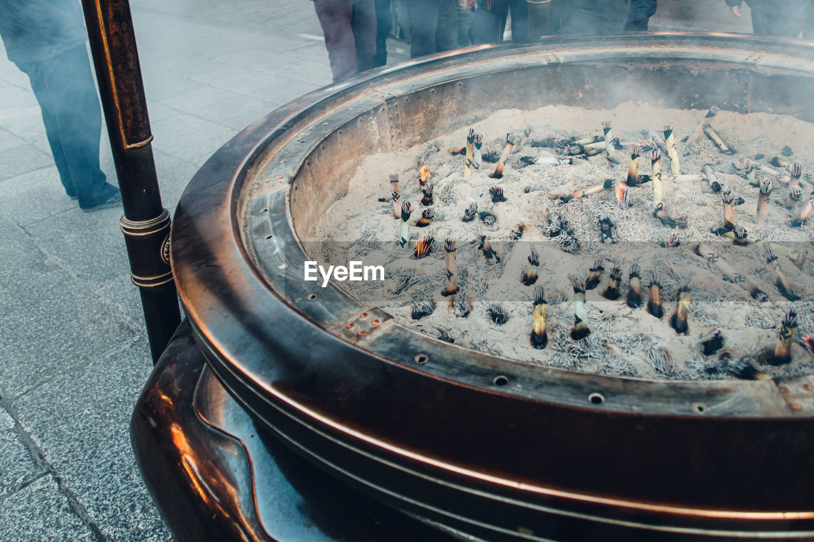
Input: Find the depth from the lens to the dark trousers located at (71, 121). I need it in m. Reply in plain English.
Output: The camera sees the dark trousers located at (71, 121) at a depth of 3.045 metres.
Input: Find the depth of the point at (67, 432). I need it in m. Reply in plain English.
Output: The camera sees the point at (67, 432) at a depth of 1.965 metres.
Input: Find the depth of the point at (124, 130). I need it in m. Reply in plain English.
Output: The camera sees the point at (124, 130) at a depth of 1.540 metres.
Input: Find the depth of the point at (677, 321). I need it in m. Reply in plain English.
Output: The camera sees the point at (677, 321) at a depth of 1.566 metres.
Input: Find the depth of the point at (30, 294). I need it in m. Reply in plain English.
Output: The camera sees the point at (30, 294) at a depth of 2.523 metres.
